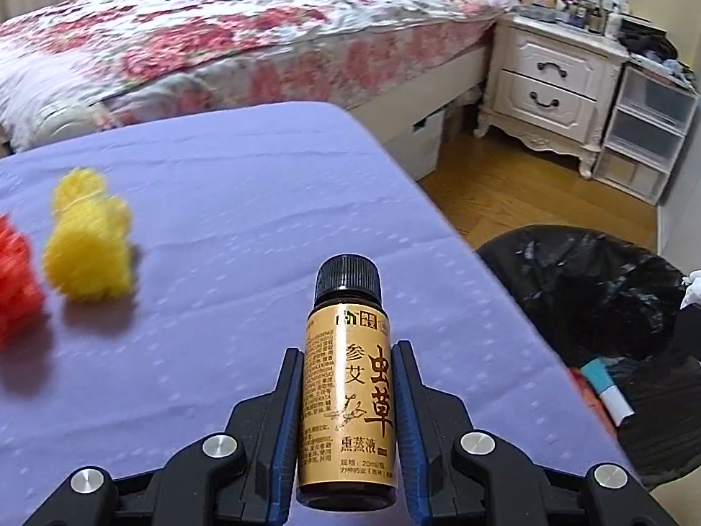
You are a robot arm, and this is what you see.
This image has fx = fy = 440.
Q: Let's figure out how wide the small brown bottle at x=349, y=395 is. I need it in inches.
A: 0.8 inches
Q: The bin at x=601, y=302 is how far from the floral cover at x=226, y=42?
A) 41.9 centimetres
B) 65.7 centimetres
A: B
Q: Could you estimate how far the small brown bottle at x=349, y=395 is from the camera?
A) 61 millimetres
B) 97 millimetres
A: B
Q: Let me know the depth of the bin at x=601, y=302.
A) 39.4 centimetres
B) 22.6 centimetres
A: A
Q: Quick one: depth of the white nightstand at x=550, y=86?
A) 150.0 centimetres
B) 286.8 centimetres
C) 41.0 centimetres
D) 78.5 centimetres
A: A
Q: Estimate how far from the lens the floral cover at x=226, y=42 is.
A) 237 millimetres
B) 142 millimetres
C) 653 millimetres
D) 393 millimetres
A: C
